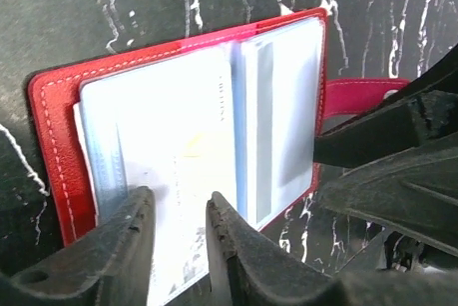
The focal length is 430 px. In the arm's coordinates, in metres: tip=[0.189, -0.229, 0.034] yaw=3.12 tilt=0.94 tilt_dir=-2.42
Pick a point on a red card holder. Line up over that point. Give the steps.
Red card holder: pixel (55, 85)
Going straight down, the gripper lands at: (150, 187)
Gap right in the image ≈ -0.032 m
Gap up in the image ≈ 0.040 m
Image right, in the arm's axes = (cos(yaw), sin(yaw)) = (cos(3.12), sin(3.12)) = (-1.000, 0.022)
Image up, in the arm's axes = (-sin(yaw), cos(yaw)) = (-0.022, -1.000)
Move = gap right × image right + gap up × image up = -0.032 × (-1.000, 0.022) + 0.040 × (-0.022, -1.000) = (0.031, -0.041) m
Target = tip + move = (0.189, -0.229) + (0.031, -0.041) = (0.220, -0.270) m
Distance to move = √(0.031² + (-0.041)²) = 0.051 m
Already lined up (within 0.02 m)? 0.051 ≥ 0.02, so no
